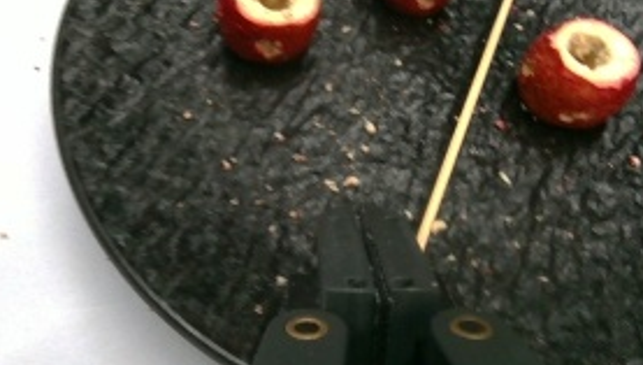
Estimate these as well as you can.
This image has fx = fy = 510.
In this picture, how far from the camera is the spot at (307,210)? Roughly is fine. 13 cm.
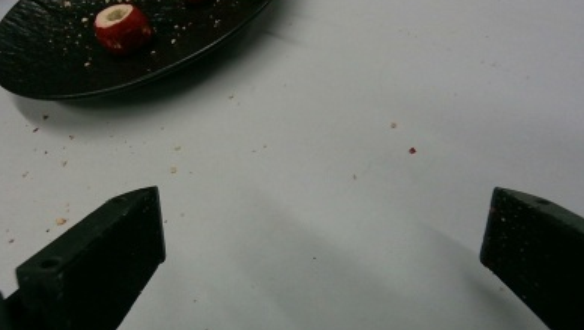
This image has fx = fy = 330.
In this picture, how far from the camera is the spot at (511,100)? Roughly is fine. 14 cm.
